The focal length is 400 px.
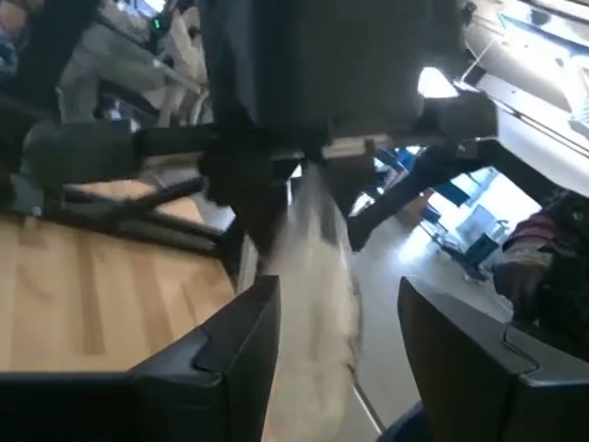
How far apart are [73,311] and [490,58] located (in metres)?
5.380

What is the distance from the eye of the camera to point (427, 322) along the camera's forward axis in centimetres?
8.5

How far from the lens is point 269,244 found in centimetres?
16.5

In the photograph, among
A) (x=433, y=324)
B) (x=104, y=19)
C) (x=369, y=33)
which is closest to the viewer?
(x=433, y=324)

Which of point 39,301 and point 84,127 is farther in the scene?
point 39,301

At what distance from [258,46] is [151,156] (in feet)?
0.203

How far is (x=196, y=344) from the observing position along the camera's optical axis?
0.219ft

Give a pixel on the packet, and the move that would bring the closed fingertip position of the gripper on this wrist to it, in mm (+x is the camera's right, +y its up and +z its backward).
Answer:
(320,276), offset (-5, 0, -38)

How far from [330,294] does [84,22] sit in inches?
16.69

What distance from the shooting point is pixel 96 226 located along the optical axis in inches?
23.07

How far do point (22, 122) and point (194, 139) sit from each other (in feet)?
1.323

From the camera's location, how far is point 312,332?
0.459 feet

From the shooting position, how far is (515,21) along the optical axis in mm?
3577

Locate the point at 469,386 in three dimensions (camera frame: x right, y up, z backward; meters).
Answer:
(0.031, -0.029, -0.068)

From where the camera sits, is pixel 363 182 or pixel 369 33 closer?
pixel 369 33

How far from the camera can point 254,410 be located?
7.5 centimetres

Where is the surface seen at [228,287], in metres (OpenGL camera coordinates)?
(-0.110, -0.113, -0.678)

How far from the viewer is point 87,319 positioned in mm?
459
